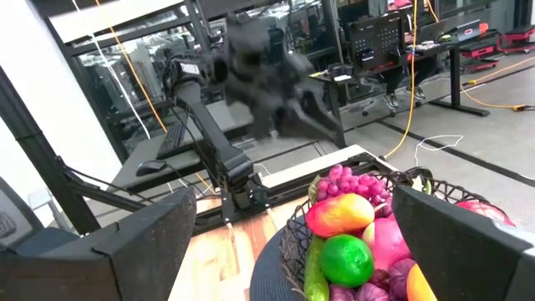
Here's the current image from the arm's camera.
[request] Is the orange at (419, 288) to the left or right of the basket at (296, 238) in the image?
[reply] right
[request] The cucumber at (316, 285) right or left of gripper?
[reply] right
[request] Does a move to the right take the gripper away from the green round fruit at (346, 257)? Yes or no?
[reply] No
